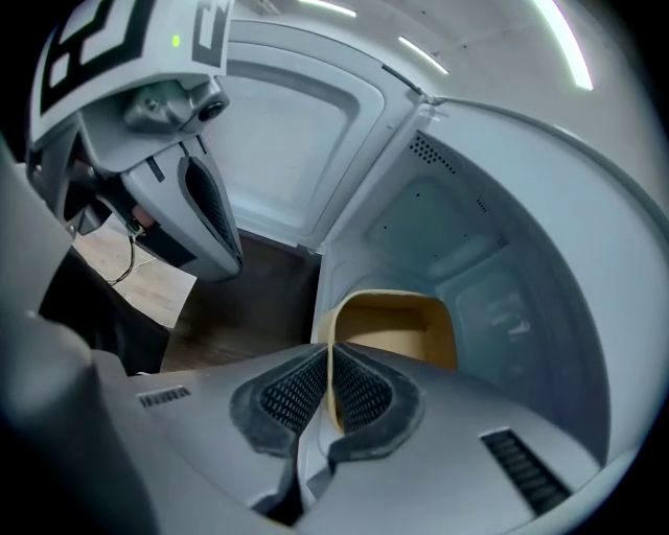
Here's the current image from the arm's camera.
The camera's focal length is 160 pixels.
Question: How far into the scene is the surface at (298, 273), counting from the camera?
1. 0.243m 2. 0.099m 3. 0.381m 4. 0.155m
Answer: 1

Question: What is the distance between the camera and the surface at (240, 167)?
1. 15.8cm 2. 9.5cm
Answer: 1

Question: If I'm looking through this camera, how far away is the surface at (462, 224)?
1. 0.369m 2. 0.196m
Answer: 2

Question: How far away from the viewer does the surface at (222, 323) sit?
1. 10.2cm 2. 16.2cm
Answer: 2

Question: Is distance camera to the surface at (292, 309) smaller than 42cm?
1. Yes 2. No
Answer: 1

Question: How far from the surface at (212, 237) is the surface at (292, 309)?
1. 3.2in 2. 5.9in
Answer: 2

